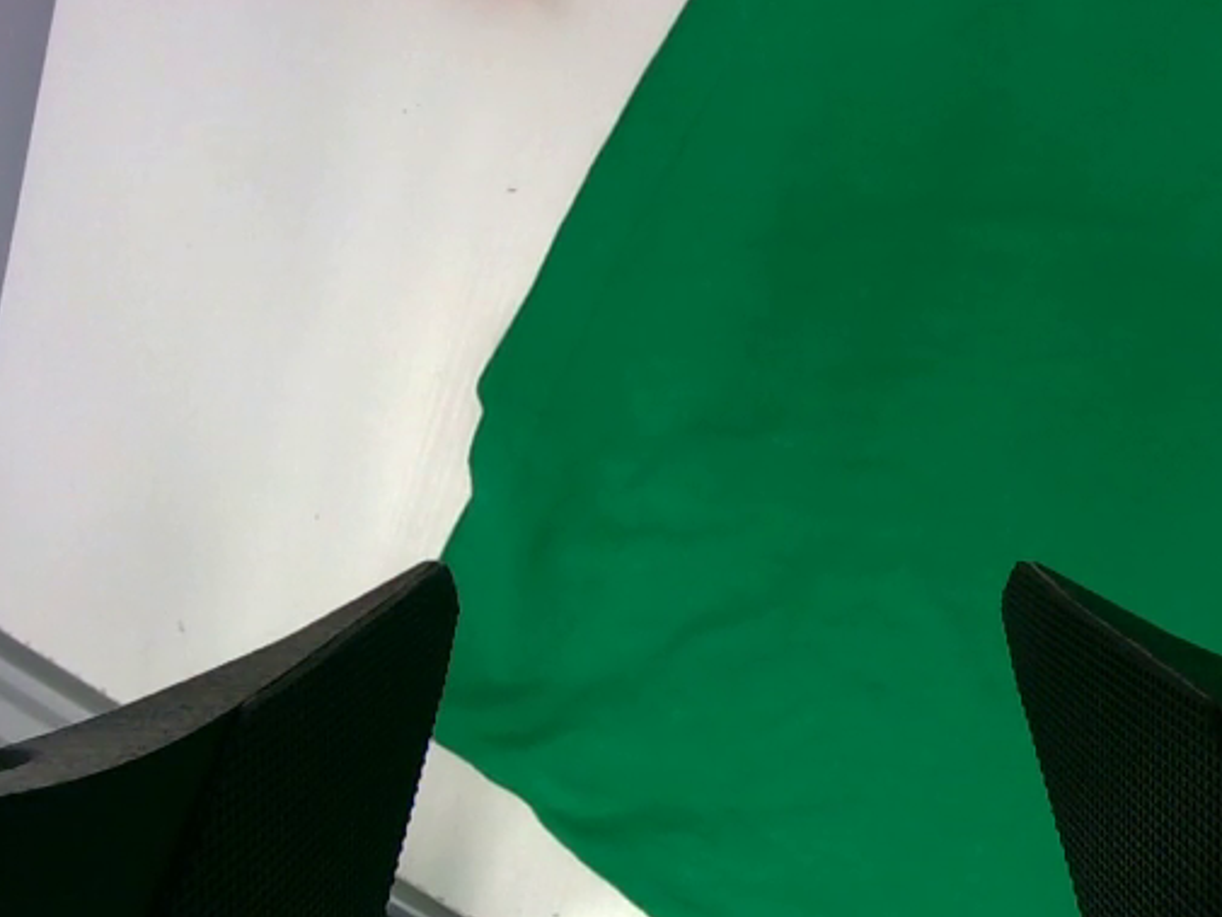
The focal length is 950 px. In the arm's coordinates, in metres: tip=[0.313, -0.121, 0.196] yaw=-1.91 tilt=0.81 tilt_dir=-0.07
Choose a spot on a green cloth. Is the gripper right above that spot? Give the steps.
Green cloth: at (1065, 231)
Where the gripper would land: (876, 477)
Gap right in the picture: about 0.060 m
Gap up in the picture: about 0.080 m
Picture right, in the arm's axes = (cos(yaw), sin(yaw)) = (cos(-1.91), sin(-1.91)) = (-0.333, -0.943)
Picture up, in the arm's axes = (-sin(yaw), cos(yaw)) = (0.943, -0.333)
Move = gap right * picture right + gap up * picture up = 0.060 * (-0.333, -0.943) + 0.080 * (0.943, -0.333) = (0.055, -0.083) m
Goal = tip + move = (0.313, -0.121) + (0.055, -0.083) = (0.368, -0.204) m
Distance to move = sqrt(0.055^2 + (-0.083)^2) = 0.100 m
Lined up (within 0.02 m)? 0.100 >= 0.02, so no
